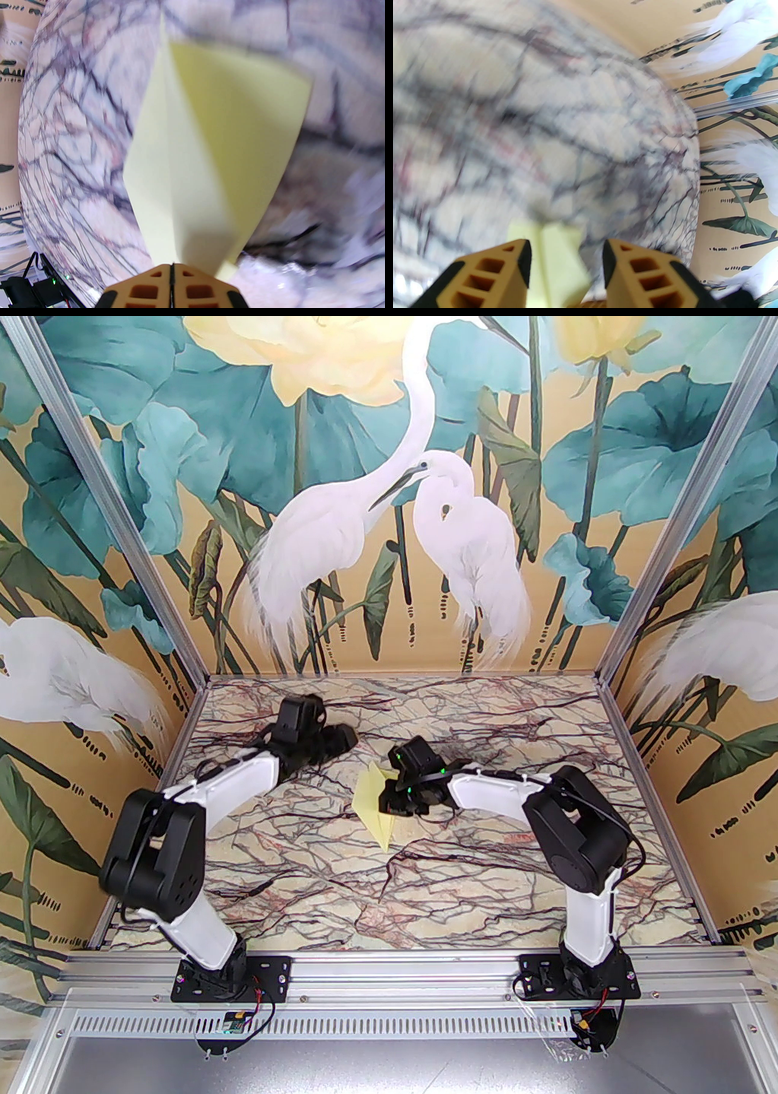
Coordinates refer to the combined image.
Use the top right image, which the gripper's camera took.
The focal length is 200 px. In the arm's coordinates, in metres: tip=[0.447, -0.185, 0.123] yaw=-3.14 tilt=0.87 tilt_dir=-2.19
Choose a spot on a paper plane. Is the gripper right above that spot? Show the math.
Paper plane: at (556, 265)
Going straight down, the gripper lands at: (491, 212)
Gap right in the image ≈ 0.078 m
Gap up in the image ≈ -0.071 m
Image right, in the arm's axes = (cos(yaw), sin(yaw)) = (cos(-3.14), sin(-3.14)) = (-1.000, -0.002)
Image up, in the arm's axes = (-sin(yaw), cos(yaw)) = (0.002, -1.000)
Move = gap right × image right + gap up × image up = 0.078 × (-1.000, -0.002) + (-0.071) × (0.002, -1.000) = (-0.078, 0.071) m
New position = tip + move = (0.447, -0.185) + (-0.078, 0.071) = (0.369, -0.114) m
Length of the move = √((-0.078)² + 0.071²) = 0.105 m
Lined up (within 0.02 m)? 0.105 ≥ 0.02, so no
